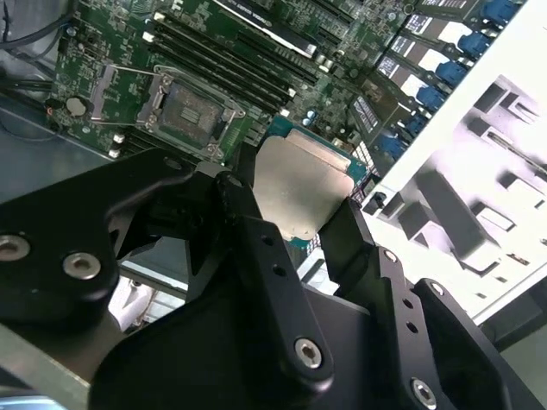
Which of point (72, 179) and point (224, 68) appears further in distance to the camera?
point (224, 68)

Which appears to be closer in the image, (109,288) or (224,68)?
(109,288)

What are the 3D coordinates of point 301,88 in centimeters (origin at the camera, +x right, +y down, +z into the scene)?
(2.9, -12.0, 35.2)

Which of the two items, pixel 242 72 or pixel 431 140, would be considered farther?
pixel 242 72

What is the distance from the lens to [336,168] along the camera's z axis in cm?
13.8

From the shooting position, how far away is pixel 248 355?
66mm

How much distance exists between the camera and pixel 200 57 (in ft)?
1.108

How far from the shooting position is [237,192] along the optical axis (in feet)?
0.339

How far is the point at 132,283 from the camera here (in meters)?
0.454

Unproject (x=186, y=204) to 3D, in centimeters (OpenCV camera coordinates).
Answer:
(-2.6, 0.0, 10.1)

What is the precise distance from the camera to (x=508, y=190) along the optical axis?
40.6 cm

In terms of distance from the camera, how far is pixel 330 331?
79 mm

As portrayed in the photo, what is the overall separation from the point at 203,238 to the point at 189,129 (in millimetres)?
298

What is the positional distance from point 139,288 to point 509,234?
51.6cm

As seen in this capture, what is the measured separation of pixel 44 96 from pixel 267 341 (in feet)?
1.433

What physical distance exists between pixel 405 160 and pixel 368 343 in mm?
172

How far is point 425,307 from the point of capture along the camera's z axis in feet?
0.350
